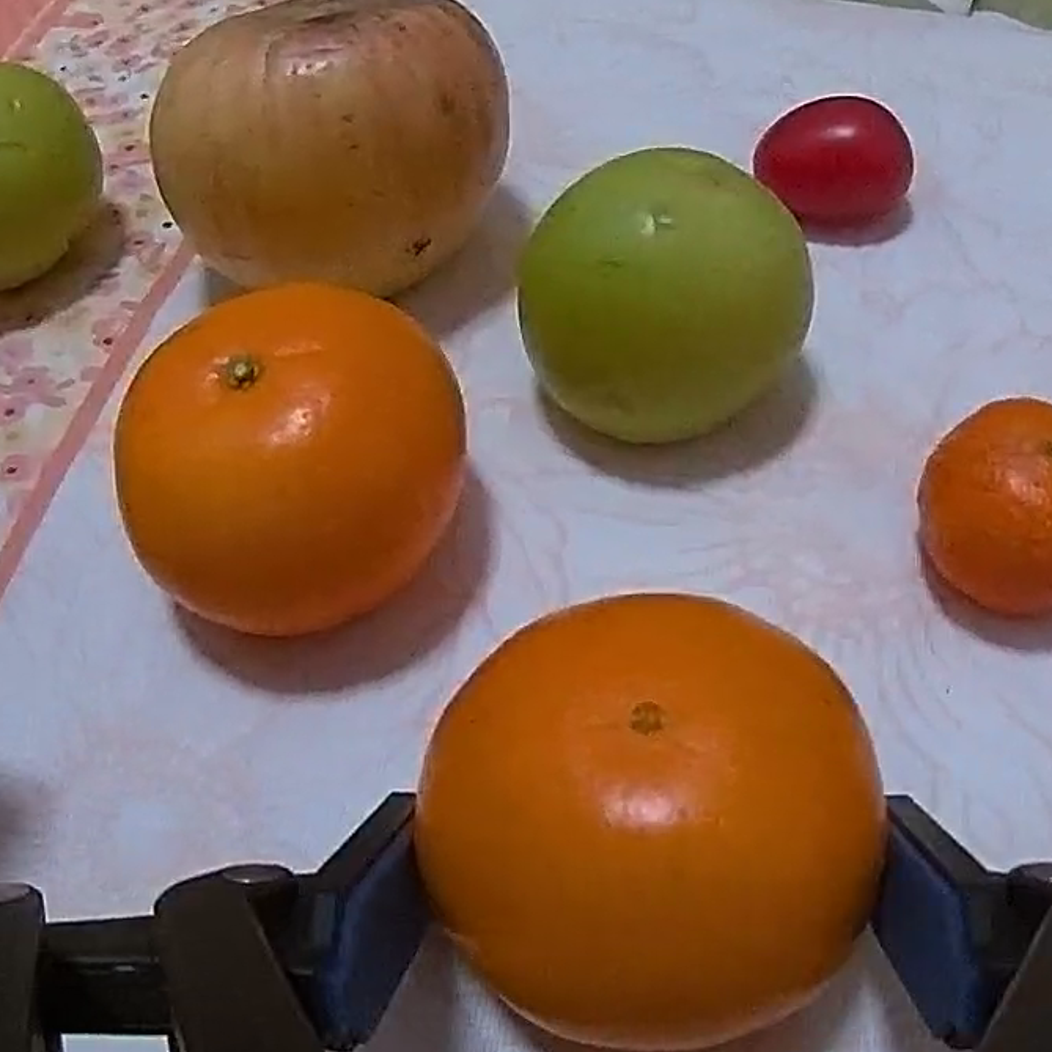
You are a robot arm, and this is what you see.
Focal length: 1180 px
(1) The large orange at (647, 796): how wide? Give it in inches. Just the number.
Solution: 2.0
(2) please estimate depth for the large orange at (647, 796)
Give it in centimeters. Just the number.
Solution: 11.1
